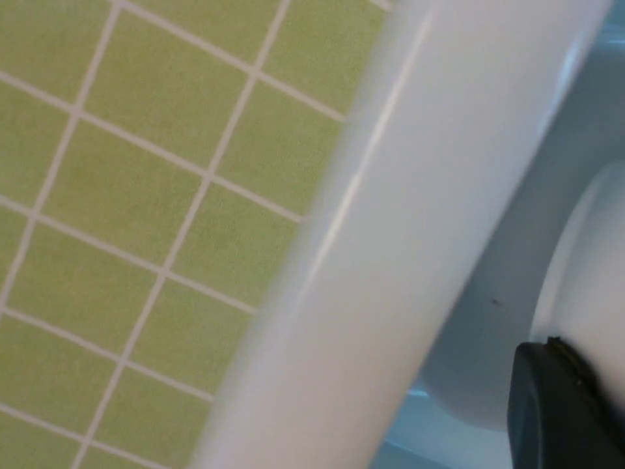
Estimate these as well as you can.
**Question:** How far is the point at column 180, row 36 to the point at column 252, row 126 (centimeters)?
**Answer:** 3.7 centimetres

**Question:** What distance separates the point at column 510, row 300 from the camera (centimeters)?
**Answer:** 20.9 centimetres

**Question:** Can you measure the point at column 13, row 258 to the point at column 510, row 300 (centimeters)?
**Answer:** 18.1 centimetres

